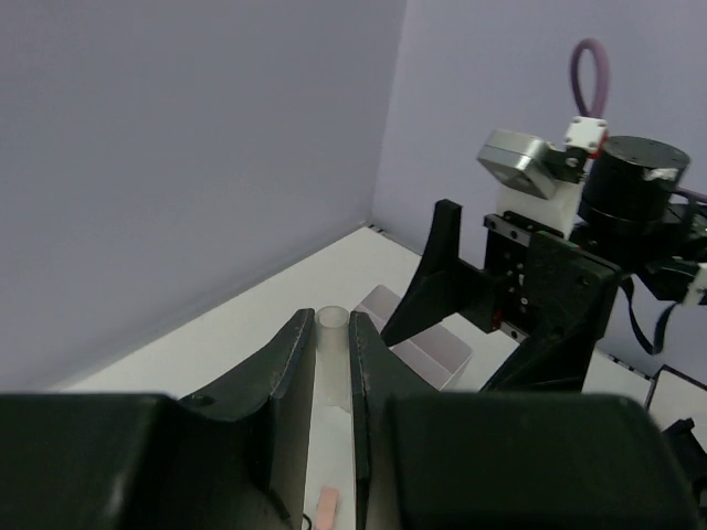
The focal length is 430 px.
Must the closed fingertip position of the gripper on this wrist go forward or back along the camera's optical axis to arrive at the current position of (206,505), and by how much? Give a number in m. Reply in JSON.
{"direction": "back", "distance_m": 0.103}

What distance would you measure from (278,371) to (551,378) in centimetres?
22.2

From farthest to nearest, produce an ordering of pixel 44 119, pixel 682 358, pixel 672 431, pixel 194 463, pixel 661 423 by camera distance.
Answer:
pixel 682 358, pixel 661 423, pixel 672 431, pixel 44 119, pixel 194 463

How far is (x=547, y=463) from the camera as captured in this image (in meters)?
0.031

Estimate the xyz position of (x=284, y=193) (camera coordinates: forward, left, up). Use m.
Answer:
(0.858, 0.129, 0.155)

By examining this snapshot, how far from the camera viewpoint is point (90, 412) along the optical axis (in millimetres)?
33

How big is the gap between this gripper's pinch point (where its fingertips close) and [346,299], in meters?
0.724

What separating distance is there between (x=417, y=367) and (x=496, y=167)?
43.6 cm

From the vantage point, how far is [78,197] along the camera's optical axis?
0.548 m

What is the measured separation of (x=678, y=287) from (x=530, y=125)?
23.88 inches

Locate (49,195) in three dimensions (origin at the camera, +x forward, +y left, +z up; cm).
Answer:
(52.0, 36.6, 9.2)

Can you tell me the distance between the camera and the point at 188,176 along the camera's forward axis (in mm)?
661

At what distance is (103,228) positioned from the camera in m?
0.598

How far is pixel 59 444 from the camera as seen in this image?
1.24 inches

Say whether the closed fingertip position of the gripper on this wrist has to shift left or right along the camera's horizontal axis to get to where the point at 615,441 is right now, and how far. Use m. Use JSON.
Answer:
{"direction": "right", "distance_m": 0.025}

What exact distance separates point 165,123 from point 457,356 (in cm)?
53.1

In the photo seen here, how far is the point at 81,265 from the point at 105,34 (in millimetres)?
304

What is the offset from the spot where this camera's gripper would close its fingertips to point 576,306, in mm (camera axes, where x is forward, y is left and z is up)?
(106, -140, -4)

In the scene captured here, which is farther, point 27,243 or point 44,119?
point 27,243

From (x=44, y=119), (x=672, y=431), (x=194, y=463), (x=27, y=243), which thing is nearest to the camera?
(x=194, y=463)

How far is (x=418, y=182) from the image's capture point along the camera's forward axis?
1.029m

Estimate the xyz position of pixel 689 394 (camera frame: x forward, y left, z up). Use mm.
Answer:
(779, -622, -225)

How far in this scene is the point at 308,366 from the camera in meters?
0.120

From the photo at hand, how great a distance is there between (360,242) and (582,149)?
80.0 centimetres

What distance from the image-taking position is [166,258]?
713 mm

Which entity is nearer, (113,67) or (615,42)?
(113,67)

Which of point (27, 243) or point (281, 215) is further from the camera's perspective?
point (281, 215)
